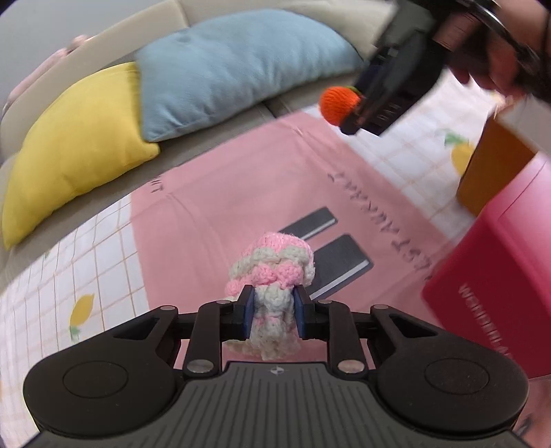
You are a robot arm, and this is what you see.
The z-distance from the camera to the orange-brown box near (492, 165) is 16.7 centimetres.
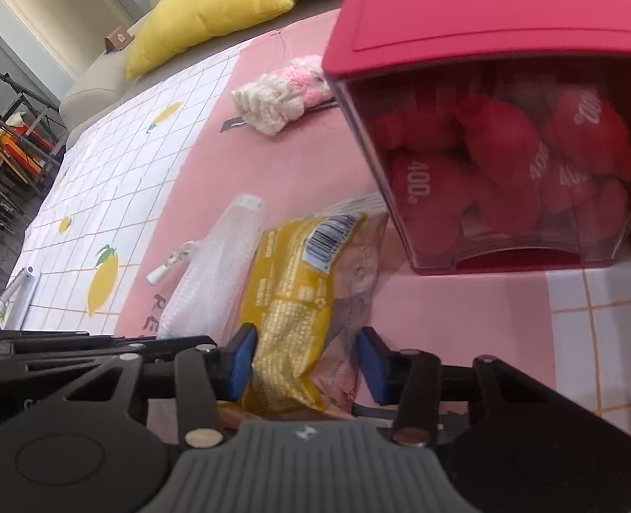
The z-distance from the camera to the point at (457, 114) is 9.6 centimetres.
